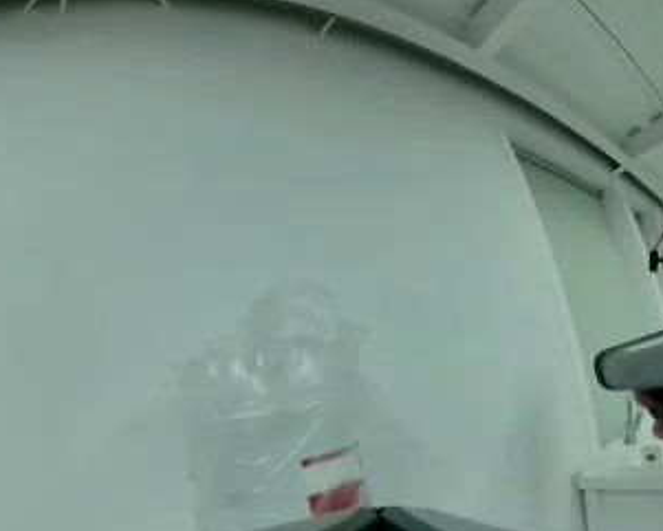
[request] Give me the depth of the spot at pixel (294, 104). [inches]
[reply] Somewhere near 43 in.
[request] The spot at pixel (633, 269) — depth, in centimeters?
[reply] Roughly 184 cm.
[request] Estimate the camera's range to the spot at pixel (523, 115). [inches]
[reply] 71 in, roughly.
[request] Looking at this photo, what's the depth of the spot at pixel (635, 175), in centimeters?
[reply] The camera is 216 cm from the spot at pixel (635, 175).
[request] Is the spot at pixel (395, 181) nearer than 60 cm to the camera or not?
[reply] no
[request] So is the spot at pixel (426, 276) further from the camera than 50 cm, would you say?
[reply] yes
